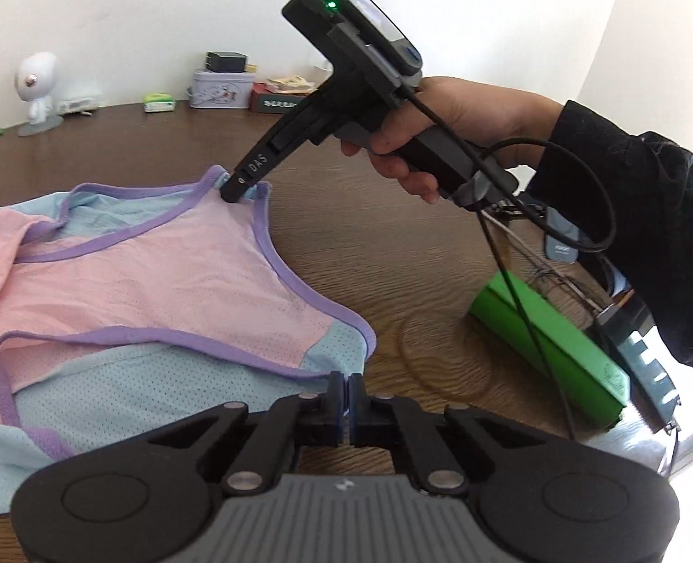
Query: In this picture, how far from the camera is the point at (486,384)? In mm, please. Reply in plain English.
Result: Along the camera's viewing axis, the point at (486,384) is 217 millimeters out.
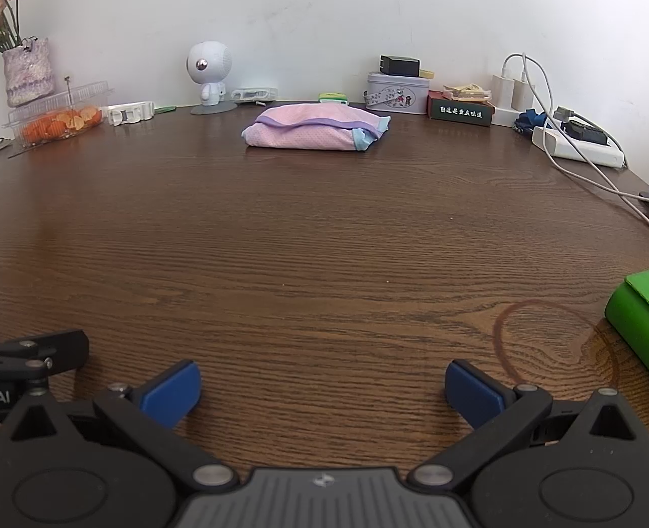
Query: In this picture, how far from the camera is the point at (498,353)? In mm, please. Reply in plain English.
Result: Along the camera's viewing axis, the point at (498,353) is 168 millimeters out.
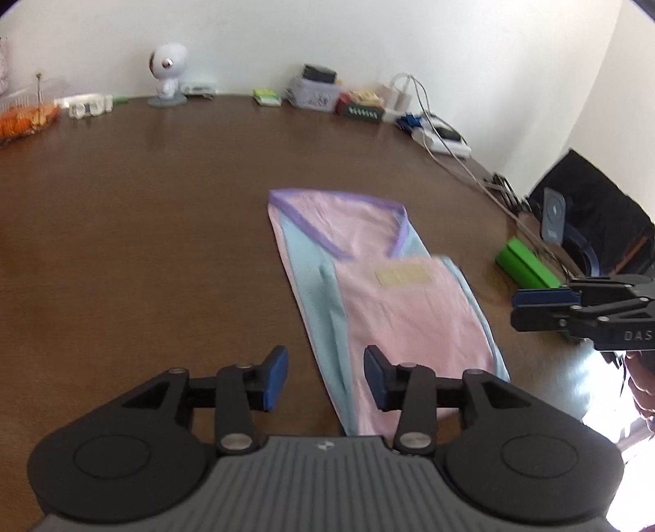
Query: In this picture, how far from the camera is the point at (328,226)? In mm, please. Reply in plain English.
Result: Along the camera's viewing axis, the point at (328,226) is 309 millimeters out.
